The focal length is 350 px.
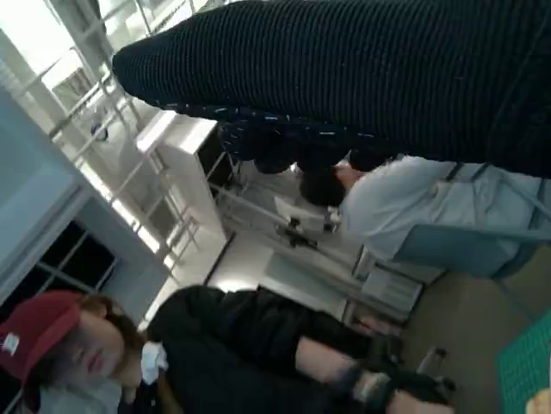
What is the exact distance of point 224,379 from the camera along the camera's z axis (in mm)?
638

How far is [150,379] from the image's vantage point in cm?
66.1

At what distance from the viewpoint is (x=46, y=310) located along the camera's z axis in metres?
0.58

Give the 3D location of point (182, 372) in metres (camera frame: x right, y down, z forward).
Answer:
(-0.179, 0.322, 0.667)

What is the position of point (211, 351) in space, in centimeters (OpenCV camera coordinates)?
(-12.5, 28.8, 68.4)

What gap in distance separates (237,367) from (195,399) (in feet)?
0.30

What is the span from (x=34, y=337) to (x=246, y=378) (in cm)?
36.0

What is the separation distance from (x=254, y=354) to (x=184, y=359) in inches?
5.48

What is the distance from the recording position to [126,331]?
0.70 metres

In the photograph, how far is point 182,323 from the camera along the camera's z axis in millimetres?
736

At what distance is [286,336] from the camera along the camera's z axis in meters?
0.71

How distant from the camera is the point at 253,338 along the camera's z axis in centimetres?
72.4

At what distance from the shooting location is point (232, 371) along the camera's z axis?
64.9 cm

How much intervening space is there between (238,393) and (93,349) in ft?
0.87

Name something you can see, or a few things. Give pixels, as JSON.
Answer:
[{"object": "glove", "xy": [362, 78]}]
